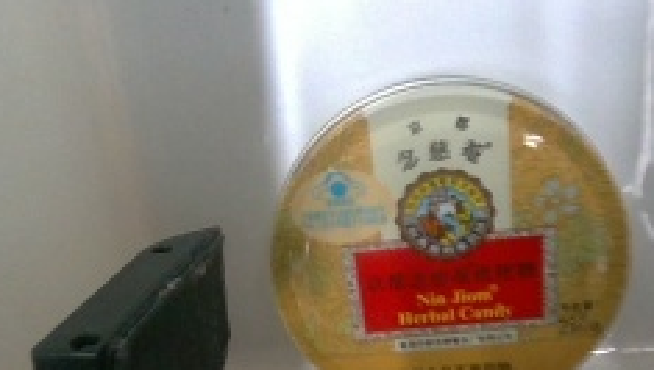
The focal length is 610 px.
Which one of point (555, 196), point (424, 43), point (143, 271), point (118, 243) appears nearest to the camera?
point (143, 271)

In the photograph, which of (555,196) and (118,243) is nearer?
(555,196)

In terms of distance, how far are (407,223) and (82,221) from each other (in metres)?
0.083

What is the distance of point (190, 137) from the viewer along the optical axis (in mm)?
143

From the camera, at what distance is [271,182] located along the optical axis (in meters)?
0.144

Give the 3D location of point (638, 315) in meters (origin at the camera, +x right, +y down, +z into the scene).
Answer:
(0.078, 0.033, 0.143)

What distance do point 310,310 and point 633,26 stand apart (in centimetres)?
9.0

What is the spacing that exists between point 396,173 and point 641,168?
6.3 centimetres

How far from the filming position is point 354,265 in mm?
118

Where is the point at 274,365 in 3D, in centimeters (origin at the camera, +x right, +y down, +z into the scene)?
(-1.4, 4.8, 15.8)

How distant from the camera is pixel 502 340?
0.118 meters

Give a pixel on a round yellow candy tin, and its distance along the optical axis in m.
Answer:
(449, 246), 0.114 m

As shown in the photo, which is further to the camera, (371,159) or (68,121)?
(68,121)

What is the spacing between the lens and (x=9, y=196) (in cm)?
15.2

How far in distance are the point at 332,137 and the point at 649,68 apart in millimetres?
72

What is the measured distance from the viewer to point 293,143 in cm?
14.0

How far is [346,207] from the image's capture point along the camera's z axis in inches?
4.52

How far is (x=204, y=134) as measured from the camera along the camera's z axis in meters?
0.142
